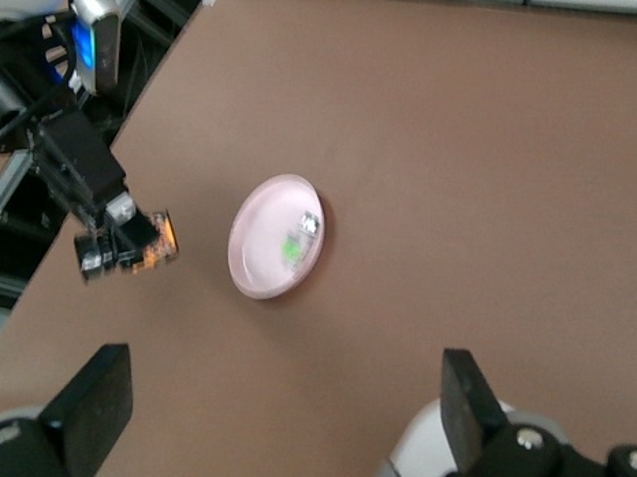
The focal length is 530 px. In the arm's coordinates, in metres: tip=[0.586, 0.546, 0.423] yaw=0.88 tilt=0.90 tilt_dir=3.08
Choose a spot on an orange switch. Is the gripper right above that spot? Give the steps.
Orange switch: pixel (164, 234)
Going straight down, the gripper lands at: (608, 445)
Gap right in the picture ≈ -0.262 m
Gap up in the picture ≈ 0.169 m
Picture right, in the arm's axes = (cos(yaw), sin(yaw)) = (cos(0.88), sin(0.88)) = (0.637, 0.771)
Picture up, in the arm's axes = (-sin(yaw), cos(yaw)) = (-0.771, 0.637)
Move = gap right × picture right + gap up × picture up = -0.262 × (0.637, 0.771) + 0.169 × (-0.771, 0.637) = (-0.297, -0.094) m
Goal = tip + move = (0.586, 0.546) + (-0.297, -0.094) = (0.289, 0.452) m
Distance to move = √((-0.297)² + (-0.094)²) = 0.312 m
Lined up (within 0.02 m)? 0.312 ≥ 0.02, so no
